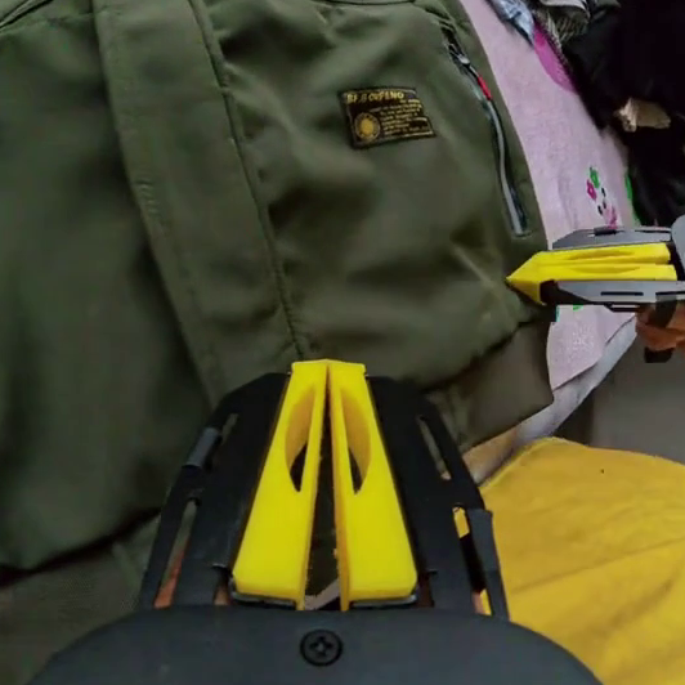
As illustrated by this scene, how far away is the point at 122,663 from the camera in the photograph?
1.34 inches

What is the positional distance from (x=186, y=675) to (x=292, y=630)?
0.73 inches

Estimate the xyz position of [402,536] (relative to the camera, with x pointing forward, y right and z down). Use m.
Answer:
(0.068, 0.013, 0.040)

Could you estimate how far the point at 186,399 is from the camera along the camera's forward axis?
133mm

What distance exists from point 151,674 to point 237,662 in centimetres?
1.4

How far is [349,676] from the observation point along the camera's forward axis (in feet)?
0.126

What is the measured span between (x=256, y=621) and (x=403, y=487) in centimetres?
4.5

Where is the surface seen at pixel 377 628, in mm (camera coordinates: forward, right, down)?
(45, 7, 44)

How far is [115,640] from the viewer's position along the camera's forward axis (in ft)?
0.121

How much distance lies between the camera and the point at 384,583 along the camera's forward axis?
0.192 feet

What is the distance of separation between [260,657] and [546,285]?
0.775 feet

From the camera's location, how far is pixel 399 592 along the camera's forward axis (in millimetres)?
58

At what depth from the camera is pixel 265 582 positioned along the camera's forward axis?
0.057 metres

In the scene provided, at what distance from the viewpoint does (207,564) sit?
5.8 cm

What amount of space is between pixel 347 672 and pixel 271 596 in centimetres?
2.2

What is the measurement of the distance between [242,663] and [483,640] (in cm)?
3.8

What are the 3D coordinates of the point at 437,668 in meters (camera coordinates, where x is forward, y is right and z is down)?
(0.040, 0.016, 0.049)

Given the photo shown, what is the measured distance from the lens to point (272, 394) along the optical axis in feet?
0.342
